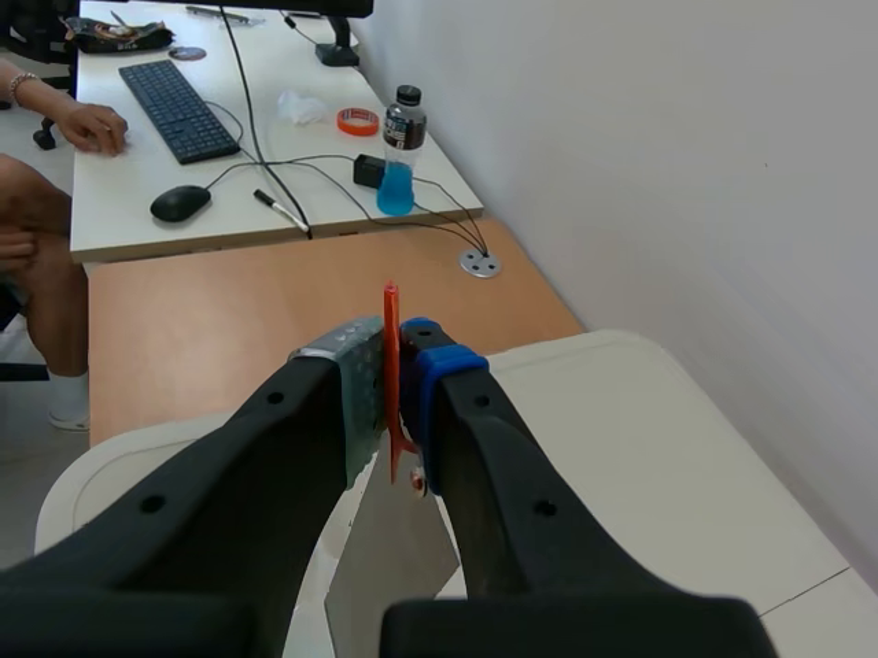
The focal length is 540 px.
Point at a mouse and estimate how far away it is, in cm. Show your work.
Position in the image: (180, 202)
Endpoints: (154, 216), (209, 189)
Span in pixels = √((209 - 154)² + (216 - 189)²) = 61 px
Physical span ≈ 10.3 cm
Depth = focal length · physical span / span in pixels = 540 · 10.3 / 61 = 91.2 cm
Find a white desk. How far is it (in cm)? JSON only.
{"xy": [309, 140], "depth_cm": 109.8}
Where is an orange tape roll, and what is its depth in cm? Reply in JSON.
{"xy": [358, 122], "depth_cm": 117.0}
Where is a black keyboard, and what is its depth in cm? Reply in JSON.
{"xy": [176, 111], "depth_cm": 106.7}
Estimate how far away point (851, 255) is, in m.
0.493
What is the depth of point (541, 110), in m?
0.861
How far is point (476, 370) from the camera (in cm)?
10.2
